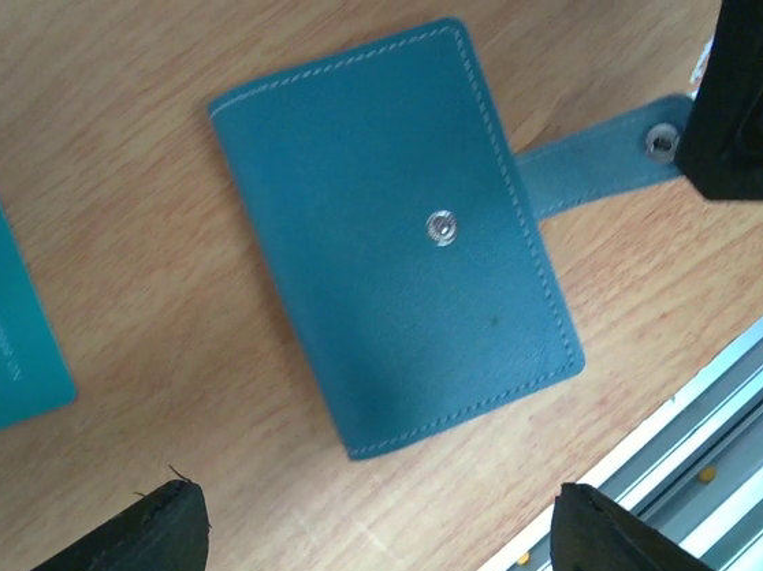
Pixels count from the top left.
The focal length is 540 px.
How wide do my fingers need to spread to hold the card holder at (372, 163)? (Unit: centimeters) 7.3 centimeters
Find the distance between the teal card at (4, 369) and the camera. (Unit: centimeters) 15.0 centimeters
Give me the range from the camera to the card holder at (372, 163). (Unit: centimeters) 14.1 centimeters
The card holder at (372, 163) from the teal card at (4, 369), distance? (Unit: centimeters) 11.8 centimeters
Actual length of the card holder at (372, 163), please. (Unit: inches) 4.1 inches
